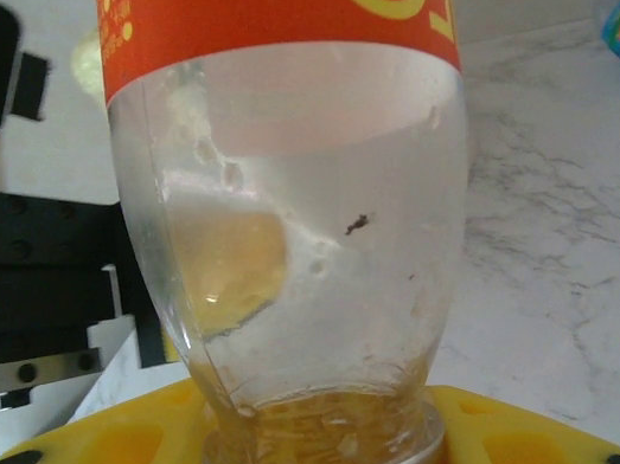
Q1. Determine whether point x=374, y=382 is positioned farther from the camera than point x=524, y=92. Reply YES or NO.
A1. NO.

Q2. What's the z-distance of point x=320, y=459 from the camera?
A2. The depth is 6.1 cm.

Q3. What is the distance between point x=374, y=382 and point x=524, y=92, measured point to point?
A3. roughly 49.0 cm

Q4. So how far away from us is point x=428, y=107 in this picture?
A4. 6.6 cm, roughly.

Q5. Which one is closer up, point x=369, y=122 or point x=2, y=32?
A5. Point x=369, y=122, by the look of it.

